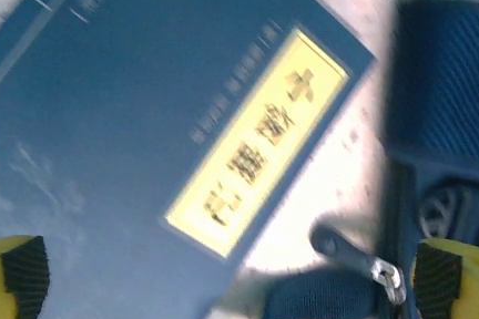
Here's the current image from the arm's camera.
Would rotating the camera to the left push the dark strap seen at (343,296) further from the centre of view? yes
In the camera's image, would moving the dark strap seen at (343,296) straight to the left head it toward the pale yellow title label seen at (258,136)? yes
